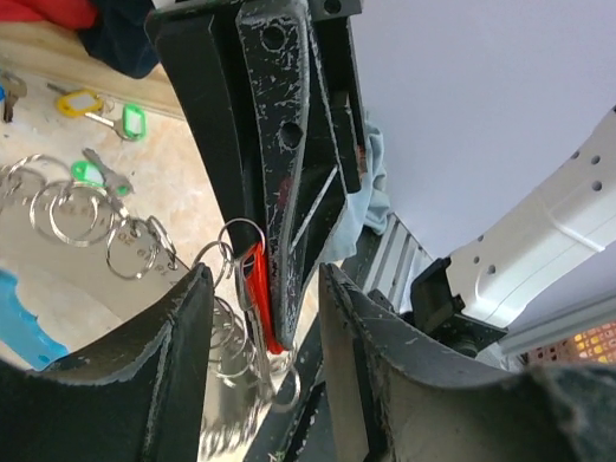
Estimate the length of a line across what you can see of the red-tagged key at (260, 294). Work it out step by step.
True span ≈ 4.0 cm
Edge pixels: (252, 247), (271, 352)
Apparent span = √((271 - 252)² + (352 - 247)²) = 107 px
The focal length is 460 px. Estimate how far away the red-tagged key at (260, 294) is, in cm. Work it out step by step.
Depth = focal length · true span / apparent span = 460 · 4.0 / 107 = 17.2 cm
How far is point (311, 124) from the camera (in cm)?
18.1
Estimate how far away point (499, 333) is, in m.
0.407
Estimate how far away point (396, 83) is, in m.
0.687
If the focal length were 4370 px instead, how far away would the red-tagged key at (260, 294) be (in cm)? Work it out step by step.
Depth = focal length · true span / apparent span = 4370 · 4.0 / 107 = 163.4 cm
